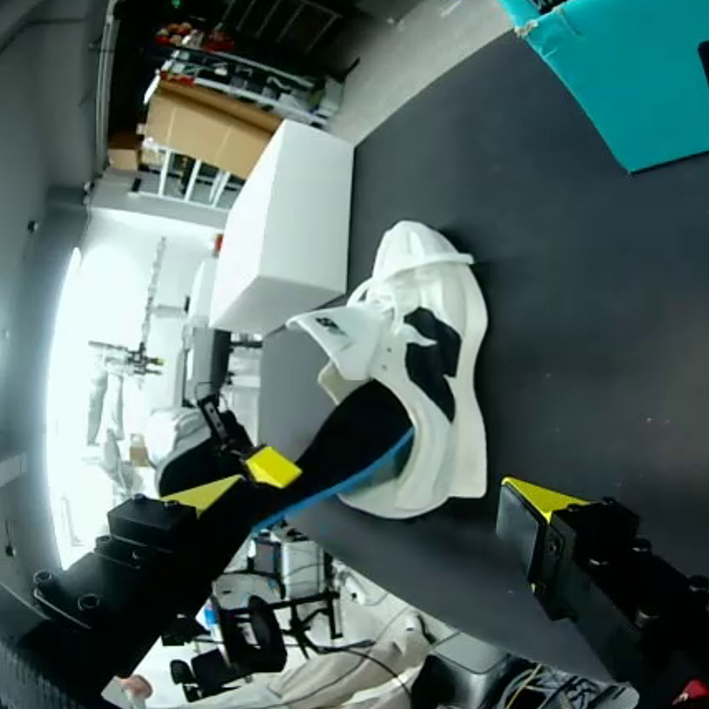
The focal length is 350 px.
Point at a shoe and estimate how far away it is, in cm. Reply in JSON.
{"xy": [409, 332], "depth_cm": 28.9}
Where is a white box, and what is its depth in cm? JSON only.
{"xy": [283, 259], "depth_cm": 45.9}
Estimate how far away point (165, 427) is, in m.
0.380
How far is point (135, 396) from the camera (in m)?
3.482
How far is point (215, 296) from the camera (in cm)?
73.7
